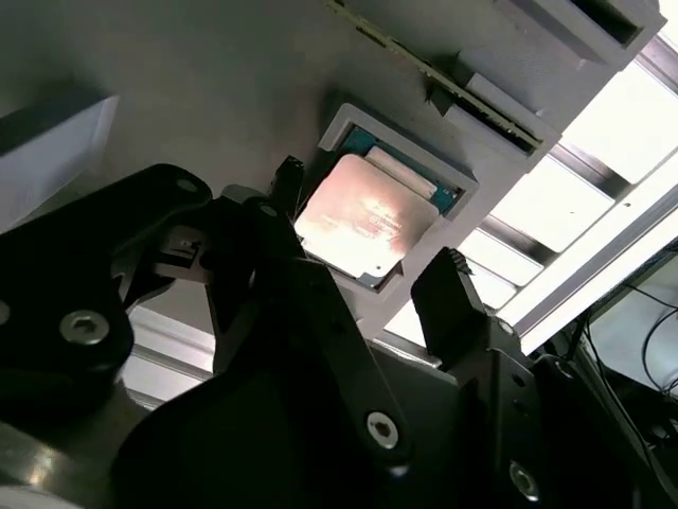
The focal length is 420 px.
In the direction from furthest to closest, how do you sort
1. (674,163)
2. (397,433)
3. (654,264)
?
(654,264)
(674,163)
(397,433)

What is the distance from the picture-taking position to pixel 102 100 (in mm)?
142

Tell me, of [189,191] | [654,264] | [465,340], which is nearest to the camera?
[189,191]

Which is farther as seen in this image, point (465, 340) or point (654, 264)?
point (654, 264)

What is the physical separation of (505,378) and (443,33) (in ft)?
0.345

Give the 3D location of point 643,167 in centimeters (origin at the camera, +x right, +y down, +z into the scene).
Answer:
(12.1, -3.4, 16.4)

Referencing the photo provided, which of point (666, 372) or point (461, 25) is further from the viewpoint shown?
point (666, 372)

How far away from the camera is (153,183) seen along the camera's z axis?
0.097 m

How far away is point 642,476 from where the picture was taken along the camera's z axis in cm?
8.0

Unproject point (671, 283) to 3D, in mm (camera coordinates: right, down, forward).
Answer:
(860, 81, 1070)

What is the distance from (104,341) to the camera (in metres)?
0.061

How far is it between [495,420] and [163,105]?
0.462 ft

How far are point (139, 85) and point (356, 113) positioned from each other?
7.6cm

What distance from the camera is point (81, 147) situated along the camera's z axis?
142 millimetres

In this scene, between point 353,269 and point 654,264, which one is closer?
point 353,269

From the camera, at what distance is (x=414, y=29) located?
13.2cm

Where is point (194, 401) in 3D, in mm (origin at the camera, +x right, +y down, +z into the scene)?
(-22, 22, 63)

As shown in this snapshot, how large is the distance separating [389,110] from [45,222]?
11.0 centimetres

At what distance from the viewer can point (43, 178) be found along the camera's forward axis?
0.126 m

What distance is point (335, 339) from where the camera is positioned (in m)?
0.075

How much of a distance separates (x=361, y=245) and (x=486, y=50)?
7.8cm

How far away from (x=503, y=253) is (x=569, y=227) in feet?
0.096

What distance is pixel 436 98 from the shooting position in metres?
0.134
